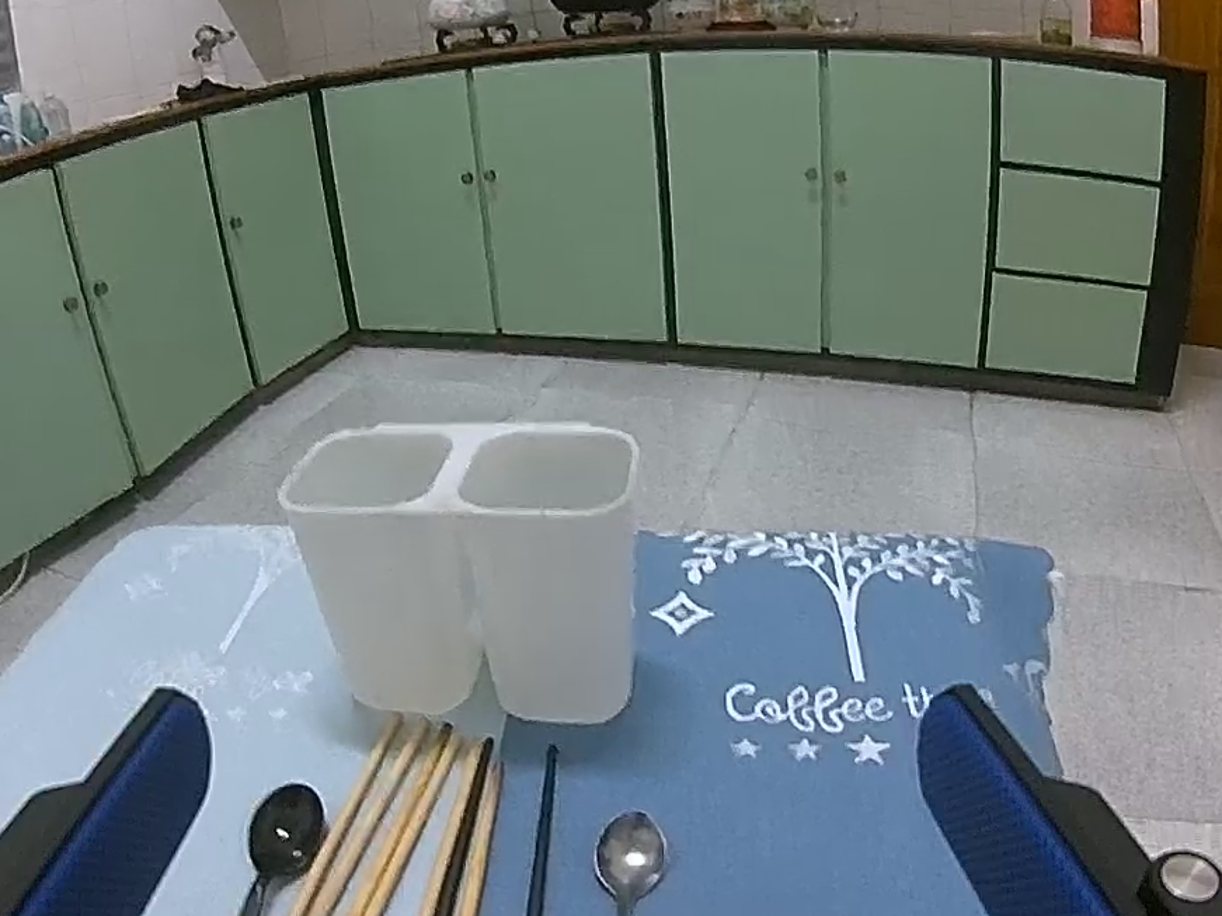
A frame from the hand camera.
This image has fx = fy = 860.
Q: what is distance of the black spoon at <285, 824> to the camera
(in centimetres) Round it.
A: around 33 cm
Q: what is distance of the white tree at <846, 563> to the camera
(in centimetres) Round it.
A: around 48 cm
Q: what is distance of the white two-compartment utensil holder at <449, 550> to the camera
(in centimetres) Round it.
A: around 35 cm
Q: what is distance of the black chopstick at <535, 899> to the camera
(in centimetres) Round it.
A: around 31 cm
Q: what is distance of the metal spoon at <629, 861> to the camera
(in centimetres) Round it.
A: around 32 cm
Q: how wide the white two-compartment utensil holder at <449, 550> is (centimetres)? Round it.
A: around 14 cm
